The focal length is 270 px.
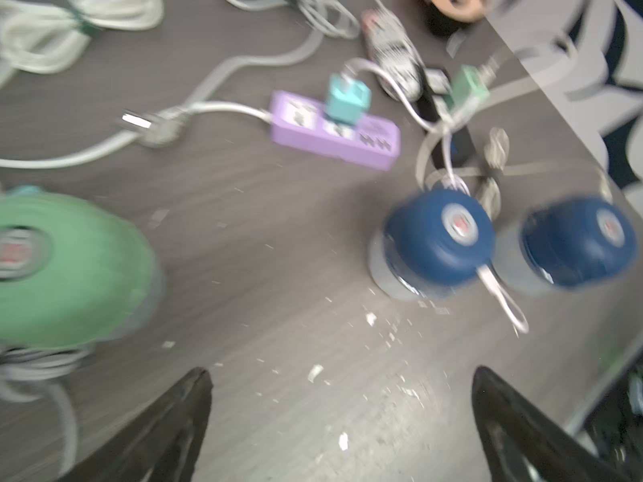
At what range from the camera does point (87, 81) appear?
1.039 feet

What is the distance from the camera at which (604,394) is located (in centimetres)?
31.2

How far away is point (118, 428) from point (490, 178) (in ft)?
1.608

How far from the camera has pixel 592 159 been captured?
0.460 metres

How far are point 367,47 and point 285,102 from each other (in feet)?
0.667

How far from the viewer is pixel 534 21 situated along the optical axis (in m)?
0.521

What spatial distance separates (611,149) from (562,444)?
0.686 metres

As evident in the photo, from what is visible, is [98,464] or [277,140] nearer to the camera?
[98,464]

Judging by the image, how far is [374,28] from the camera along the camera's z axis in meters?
0.405

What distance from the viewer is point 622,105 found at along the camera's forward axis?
45.0cm

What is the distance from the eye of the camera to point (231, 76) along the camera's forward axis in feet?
1.179

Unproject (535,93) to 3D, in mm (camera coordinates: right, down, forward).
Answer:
(411, -265, 489)

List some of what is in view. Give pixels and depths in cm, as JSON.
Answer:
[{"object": "mint green grinder", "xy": [33, 267], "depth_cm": 15.2}]

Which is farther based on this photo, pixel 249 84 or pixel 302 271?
pixel 249 84

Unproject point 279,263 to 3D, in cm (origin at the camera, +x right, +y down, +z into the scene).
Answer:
(-4.4, 2.2, 29.3)

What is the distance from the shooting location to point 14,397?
0.222 meters

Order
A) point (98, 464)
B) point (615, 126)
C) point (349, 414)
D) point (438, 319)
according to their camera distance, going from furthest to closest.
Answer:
point (615, 126) > point (438, 319) > point (349, 414) > point (98, 464)

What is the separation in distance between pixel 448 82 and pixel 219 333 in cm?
45.0
